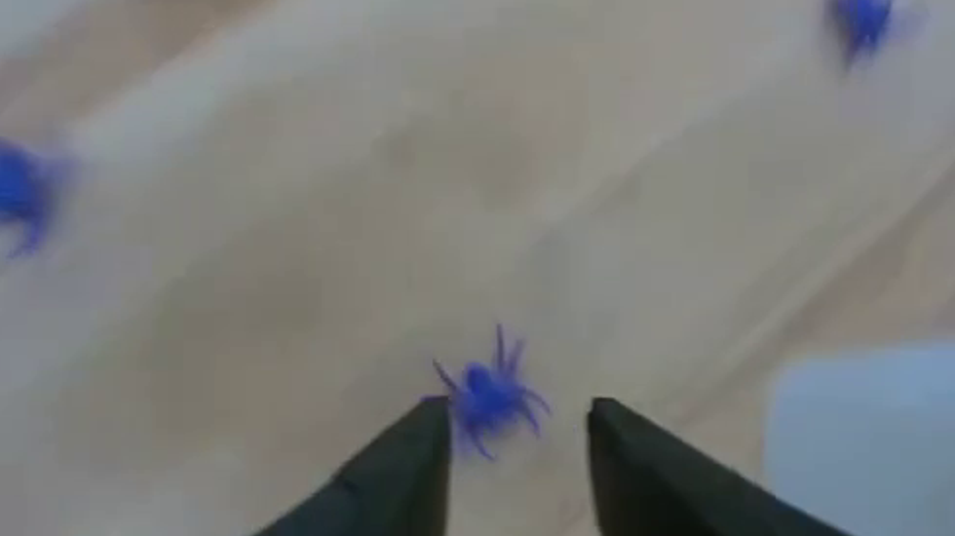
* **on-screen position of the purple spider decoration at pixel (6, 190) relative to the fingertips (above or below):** above
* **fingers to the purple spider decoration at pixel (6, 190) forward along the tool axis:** 4.7 cm
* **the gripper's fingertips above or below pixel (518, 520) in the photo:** above
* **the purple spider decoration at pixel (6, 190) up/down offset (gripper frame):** up 3.5 cm
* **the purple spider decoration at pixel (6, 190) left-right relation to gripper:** left
